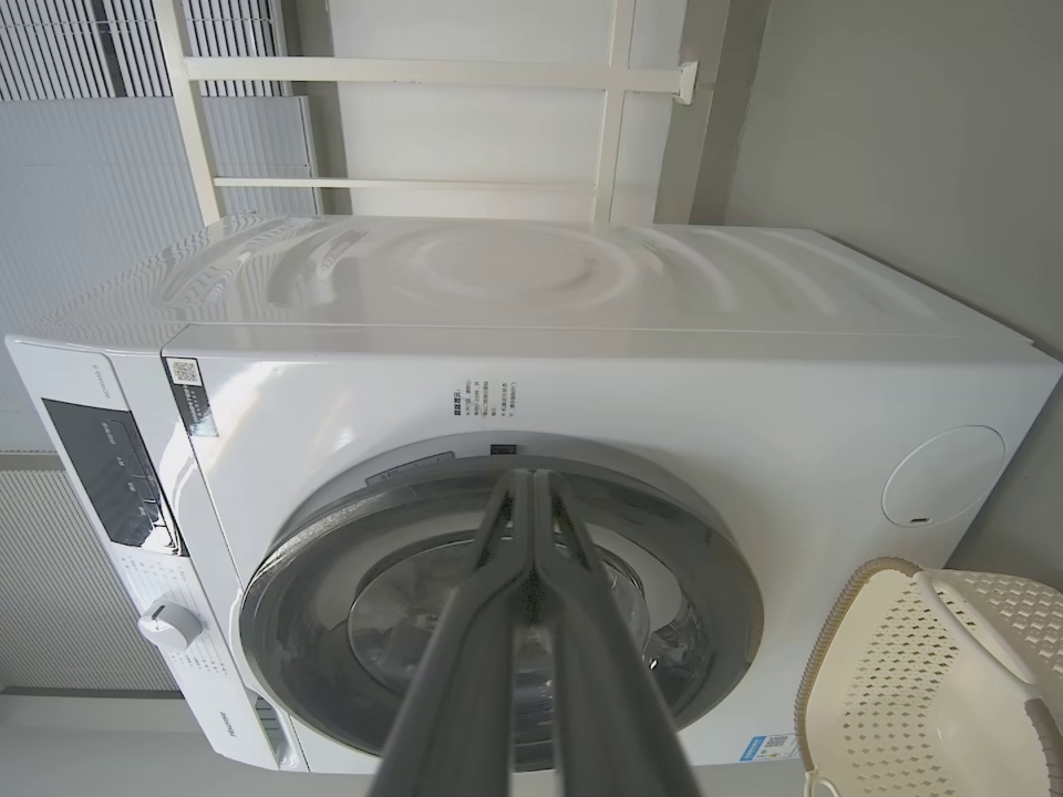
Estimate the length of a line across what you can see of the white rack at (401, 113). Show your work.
Actual size ≈ 72.9 cm
Edge pixels: (177, 113), (622, 113)
Size in the image = 622 − 177 = 445 px
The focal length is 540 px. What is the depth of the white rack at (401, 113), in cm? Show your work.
Depth = focal length × actual size ÷ size in the image = 540 × 72.9 ÷ 445 = 88.5 cm
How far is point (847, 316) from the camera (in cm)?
43.2
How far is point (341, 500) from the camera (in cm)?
38.0
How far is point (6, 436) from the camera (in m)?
1.201
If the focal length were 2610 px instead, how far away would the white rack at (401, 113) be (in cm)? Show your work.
Depth = focal length × actual size ÷ size in the image = 2610 × 72.9 ÷ 445 = 427.6 cm
